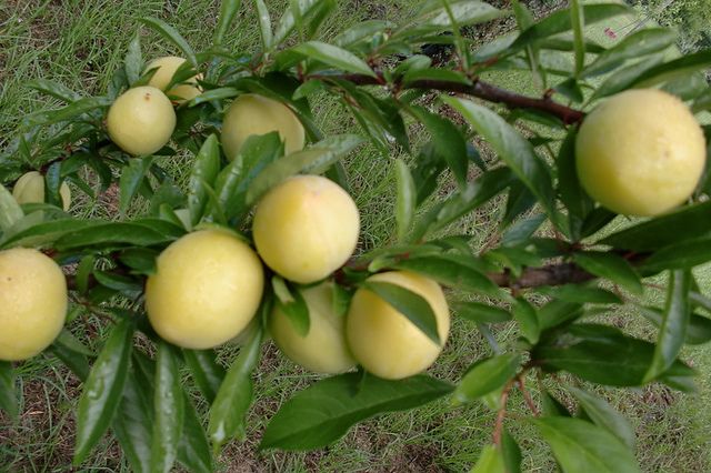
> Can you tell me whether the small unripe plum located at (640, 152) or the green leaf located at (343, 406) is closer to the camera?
small unripe plum
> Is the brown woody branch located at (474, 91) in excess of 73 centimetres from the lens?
No
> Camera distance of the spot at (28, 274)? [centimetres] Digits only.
31.8
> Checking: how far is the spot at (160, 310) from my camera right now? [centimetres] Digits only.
31.7
